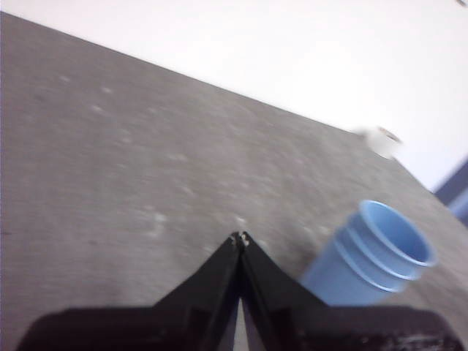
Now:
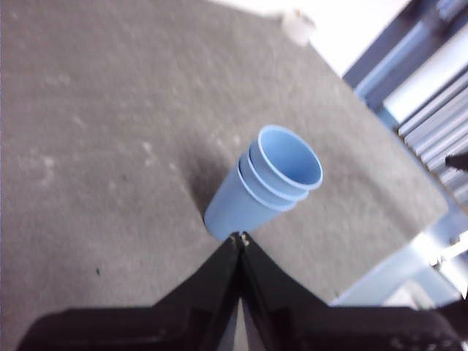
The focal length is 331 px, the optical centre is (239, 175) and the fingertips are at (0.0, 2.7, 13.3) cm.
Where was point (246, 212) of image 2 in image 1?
[346, 290]
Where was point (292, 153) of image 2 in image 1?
[399, 230]
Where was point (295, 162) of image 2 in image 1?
[403, 239]
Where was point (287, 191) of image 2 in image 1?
[397, 264]
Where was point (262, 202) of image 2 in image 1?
[367, 277]
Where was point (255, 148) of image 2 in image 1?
[358, 219]
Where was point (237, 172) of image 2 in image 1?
[335, 246]
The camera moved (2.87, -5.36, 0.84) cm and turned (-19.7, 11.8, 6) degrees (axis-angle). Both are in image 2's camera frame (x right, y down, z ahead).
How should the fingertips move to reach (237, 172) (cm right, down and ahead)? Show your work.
Match in image 1: (335, 246)
Lens distortion: small
Without the rotation = (335, 246) rotated by (19.7, -11.8, -6) degrees = (264, 124)
Shift in y = 124 - 172 = -48 px
Pixels from centre = 124 - 175 = -51 px
Depth = (focal length * move down - pixels from centre * move ahead) / shift = (331 * (-5.36) - (-51) * 0.84) / (-48) = (-1774.16 - (-42.84)) / (-48) = -1731.32 / (-48) = 36.1 cm
Right of the camera = (x - centre x) * depth / focal length = (237 - 239) * 36.1 / 331 = -0.2 cm
Down from the camera = (y - centre y) * depth / focal length = (172 - 175) * 36.1 / 331 = -0.3 cm
From the fingertips = (right, down, depth) - fingertips = (-0.2, -0.3, 36.1) - (0.0, 2.7, 13.3) = (-0.2, -3.0, 22.8) cm
Is that point where the fingertips would close? no
